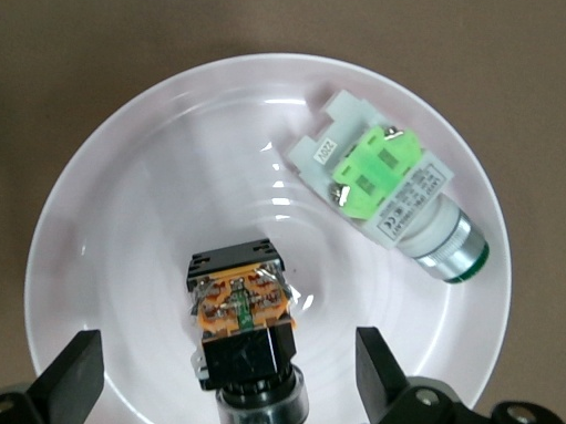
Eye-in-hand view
* **the orange switch at (238, 326) lateral position vs fingertips:** 0.4 cm right
* **the orange switch at (238, 326) range from camera:** 14.7 cm
* **up-down alignment to the orange switch at (238, 326), tool frame:** 1.1 cm up
